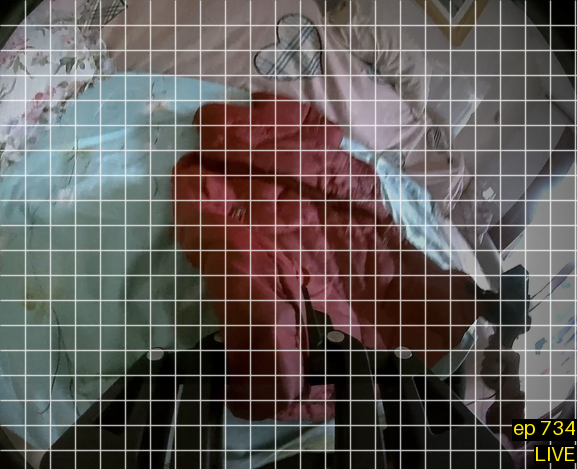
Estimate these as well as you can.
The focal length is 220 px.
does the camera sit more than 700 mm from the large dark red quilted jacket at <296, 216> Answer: no
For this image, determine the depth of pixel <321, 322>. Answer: 94 mm
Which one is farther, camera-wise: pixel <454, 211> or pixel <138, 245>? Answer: pixel <454, 211>
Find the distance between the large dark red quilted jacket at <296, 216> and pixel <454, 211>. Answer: 1439 mm
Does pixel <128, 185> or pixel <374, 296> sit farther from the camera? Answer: pixel <374, 296>
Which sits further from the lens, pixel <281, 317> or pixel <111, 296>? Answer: pixel <111, 296>
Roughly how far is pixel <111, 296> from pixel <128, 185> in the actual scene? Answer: 159 mm
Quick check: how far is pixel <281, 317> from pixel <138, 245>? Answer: 205 mm
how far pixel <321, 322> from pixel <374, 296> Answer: 252 mm
